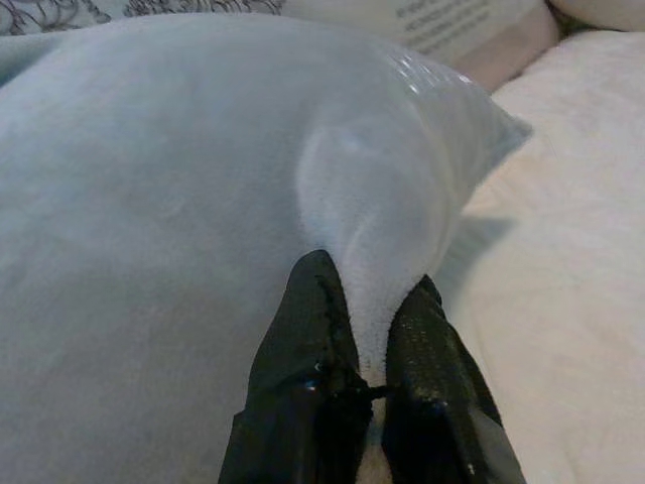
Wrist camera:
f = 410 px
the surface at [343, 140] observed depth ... 118 mm.
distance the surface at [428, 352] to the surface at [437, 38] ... 625 mm.
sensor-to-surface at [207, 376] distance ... 89 mm.
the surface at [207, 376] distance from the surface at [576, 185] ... 449 mm.
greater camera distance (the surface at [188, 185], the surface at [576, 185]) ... The surface at [576, 185].
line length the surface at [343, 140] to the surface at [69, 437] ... 95 mm.
